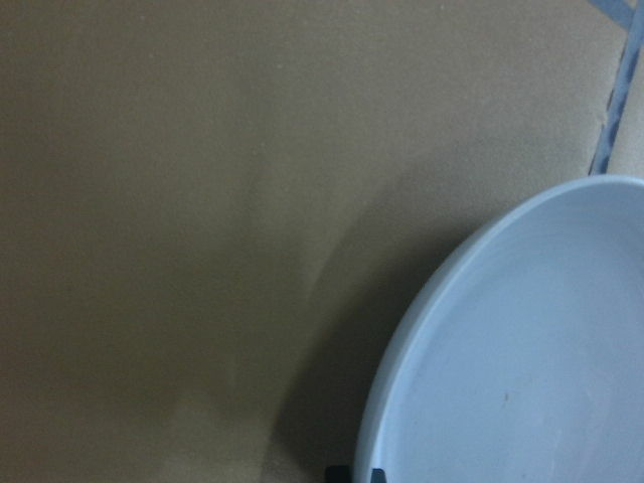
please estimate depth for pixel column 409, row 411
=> 16.7 cm
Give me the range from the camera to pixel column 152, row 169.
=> 12.6 cm
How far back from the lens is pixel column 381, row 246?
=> 15.9 cm
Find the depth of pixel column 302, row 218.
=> 14.6 cm
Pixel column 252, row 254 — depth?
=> 14.1 cm
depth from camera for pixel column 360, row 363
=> 16.1 cm
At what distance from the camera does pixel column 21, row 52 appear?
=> 11.1 cm
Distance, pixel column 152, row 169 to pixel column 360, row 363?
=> 9.2 cm
